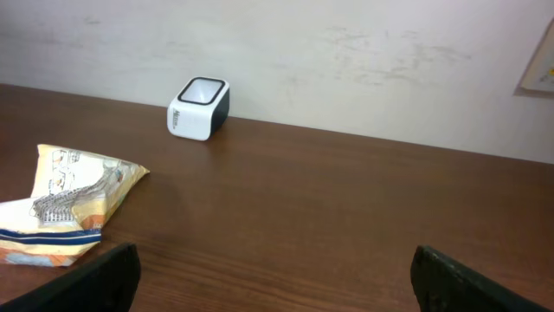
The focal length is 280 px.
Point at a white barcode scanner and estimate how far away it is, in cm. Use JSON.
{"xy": [199, 107], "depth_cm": 51.8}
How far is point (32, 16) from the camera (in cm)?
63.9
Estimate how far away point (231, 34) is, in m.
0.574
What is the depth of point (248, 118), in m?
0.655
